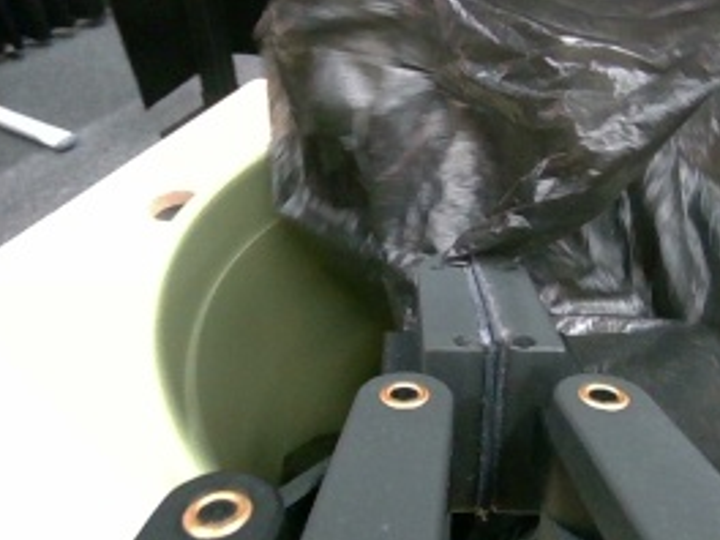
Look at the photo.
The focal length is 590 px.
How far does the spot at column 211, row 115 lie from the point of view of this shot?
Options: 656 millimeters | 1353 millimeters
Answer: 656 millimeters
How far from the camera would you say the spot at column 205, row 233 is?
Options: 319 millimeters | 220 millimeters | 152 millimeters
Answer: 220 millimeters
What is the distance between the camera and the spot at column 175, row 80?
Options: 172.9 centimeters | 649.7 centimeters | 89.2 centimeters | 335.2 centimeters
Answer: 172.9 centimeters
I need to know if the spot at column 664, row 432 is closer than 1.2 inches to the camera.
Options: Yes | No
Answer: No
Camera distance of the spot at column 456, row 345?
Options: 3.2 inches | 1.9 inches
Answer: 3.2 inches
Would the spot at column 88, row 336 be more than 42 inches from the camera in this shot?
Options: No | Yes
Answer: No
